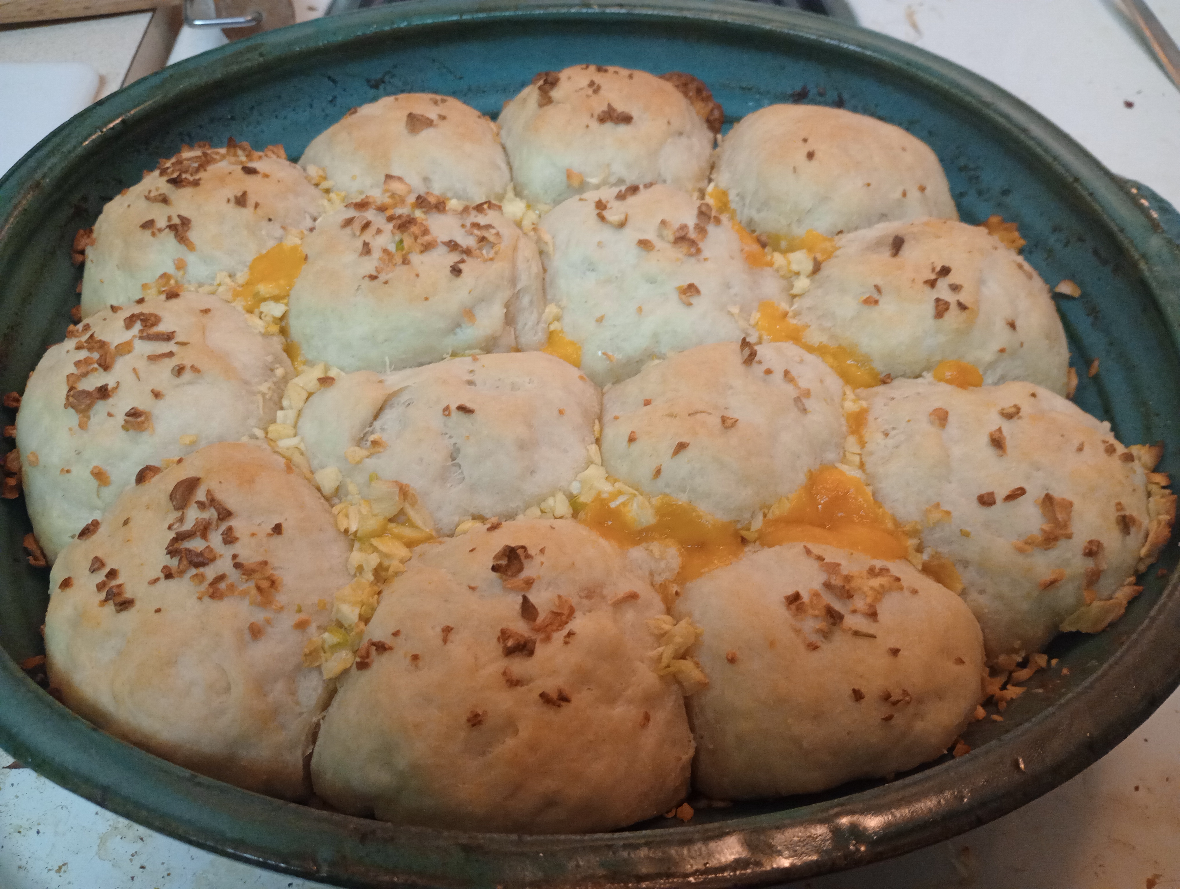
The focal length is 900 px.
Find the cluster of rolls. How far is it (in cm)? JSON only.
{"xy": [561, 462], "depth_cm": 23.7}
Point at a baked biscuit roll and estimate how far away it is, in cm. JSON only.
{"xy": [510, 693], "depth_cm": 19.6}
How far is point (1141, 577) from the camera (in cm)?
23.6
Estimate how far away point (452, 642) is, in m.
0.200
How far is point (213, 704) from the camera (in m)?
0.200
